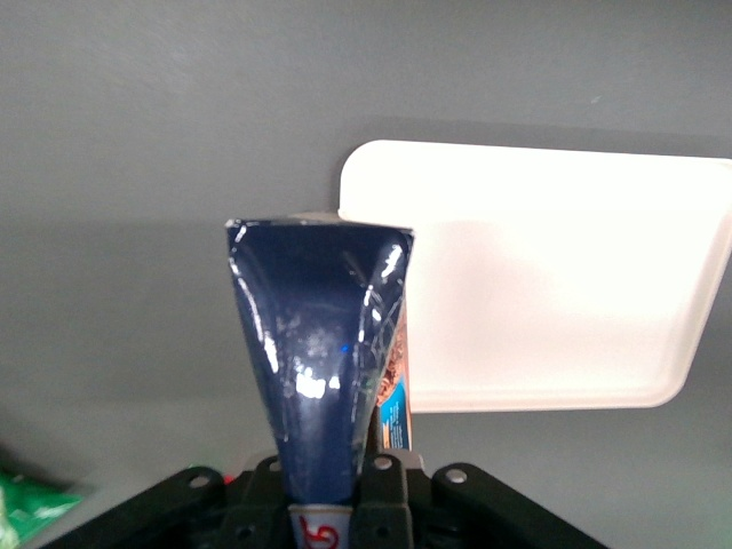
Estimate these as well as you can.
Query: Verify: pixel (380, 56) has smaller depth from the camera than the tray located at (549, 276). Reply YES or NO.
Result: YES
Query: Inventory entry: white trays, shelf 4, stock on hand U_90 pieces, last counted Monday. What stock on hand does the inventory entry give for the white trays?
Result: The entry gives a stock on hand of U_90 pieces.
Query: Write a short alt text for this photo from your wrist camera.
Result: A robot gripper holds a shiny dark blue package near a white tray on a grey surface.
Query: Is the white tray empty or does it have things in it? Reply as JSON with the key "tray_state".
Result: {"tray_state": "empty"}
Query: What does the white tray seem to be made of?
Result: The white tray seems to be made of smooth plastic.
